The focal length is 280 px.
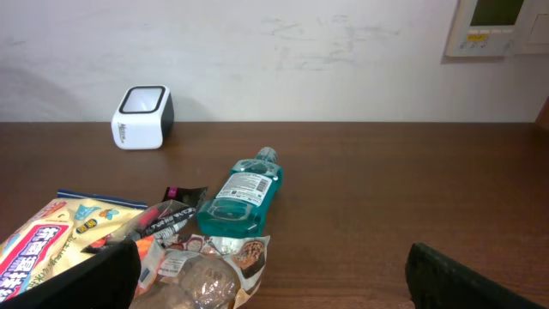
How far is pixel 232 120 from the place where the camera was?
63.8 centimetres

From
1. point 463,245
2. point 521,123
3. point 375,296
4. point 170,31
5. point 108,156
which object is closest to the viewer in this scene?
point 375,296

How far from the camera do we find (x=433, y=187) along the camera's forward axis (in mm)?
412

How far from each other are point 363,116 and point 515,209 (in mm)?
325

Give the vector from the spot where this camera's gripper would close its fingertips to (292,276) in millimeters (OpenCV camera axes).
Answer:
(22, 91, 189)

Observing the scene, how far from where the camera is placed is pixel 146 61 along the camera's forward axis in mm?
576

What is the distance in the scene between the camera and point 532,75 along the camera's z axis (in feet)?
1.866

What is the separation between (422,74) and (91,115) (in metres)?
0.739

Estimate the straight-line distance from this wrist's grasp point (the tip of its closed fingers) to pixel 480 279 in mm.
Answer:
58

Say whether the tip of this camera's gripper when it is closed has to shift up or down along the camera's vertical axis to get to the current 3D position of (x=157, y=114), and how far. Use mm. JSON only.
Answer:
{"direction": "up", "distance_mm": 106}

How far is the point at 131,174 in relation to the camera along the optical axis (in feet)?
1.473

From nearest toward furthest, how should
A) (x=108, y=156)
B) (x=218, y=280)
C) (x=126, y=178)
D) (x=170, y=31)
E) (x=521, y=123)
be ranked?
1. (x=218, y=280)
2. (x=126, y=178)
3. (x=108, y=156)
4. (x=170, y=31)
5. (x=521, y=123)

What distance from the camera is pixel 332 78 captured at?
1.919 feet

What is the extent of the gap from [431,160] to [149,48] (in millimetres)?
577

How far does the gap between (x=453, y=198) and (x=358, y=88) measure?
296mm

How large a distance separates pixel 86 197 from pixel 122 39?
36.2 cm

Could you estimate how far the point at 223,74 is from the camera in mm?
587

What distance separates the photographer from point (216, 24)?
53.8 centimetres

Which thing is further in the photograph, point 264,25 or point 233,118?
point 233,118

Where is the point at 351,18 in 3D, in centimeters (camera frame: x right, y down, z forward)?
(15.1, -25.7, 52.6)

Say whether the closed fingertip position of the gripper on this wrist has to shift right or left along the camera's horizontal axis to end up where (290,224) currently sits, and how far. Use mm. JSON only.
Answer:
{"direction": "right", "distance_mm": 23}

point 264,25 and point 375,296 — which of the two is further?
point 264,25

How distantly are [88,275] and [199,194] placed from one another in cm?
30.9

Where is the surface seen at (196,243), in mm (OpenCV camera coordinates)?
(-83, 98, 303)

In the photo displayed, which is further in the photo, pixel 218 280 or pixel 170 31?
pixel 170 31

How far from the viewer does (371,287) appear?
0.272m

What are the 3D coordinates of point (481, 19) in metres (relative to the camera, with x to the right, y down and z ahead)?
(0.387, -0.248, 0.509)
